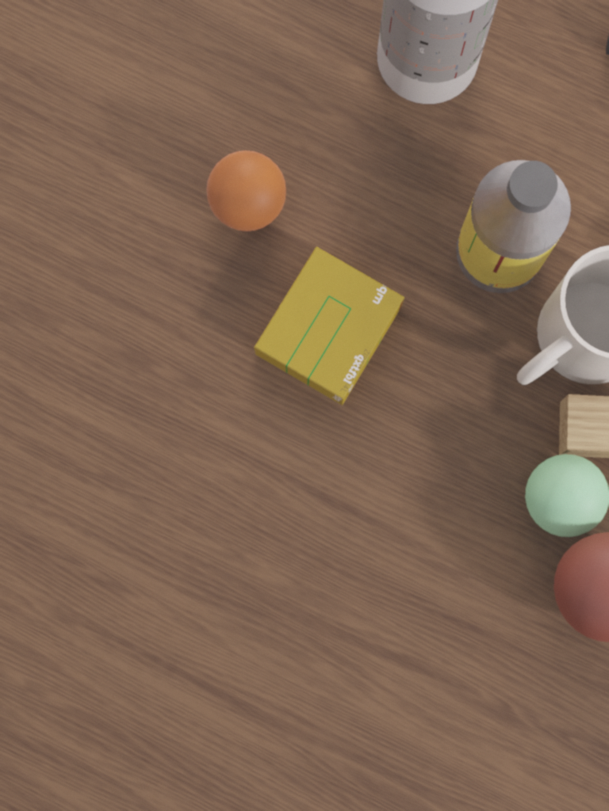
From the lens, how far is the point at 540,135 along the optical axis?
40.50 inches

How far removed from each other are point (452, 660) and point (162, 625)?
203 millimetres

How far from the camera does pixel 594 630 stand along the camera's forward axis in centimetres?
91.5

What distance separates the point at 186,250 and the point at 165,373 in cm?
9.3

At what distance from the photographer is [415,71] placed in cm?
98.1

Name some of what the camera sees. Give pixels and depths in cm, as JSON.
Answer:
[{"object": "ball", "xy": [567, 495], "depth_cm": 92.8}]

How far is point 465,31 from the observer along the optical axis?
3.000 ft

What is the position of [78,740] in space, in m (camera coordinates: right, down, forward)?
(-0.156, 0.231, 0.957)

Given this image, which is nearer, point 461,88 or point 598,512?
point 598,512

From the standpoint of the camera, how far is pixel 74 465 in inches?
38.91

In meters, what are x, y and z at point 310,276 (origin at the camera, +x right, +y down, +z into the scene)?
(0.004, -0.092, 0.983)

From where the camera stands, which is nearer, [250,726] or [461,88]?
[250,726]

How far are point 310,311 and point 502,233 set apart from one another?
15.5cm

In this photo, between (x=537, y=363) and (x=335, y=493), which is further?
(x=335, y=493)

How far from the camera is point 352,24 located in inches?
41.07

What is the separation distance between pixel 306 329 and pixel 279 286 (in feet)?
0.168

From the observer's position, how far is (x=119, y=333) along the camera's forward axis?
3.294 ft

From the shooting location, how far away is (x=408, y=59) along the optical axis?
0.967 meters
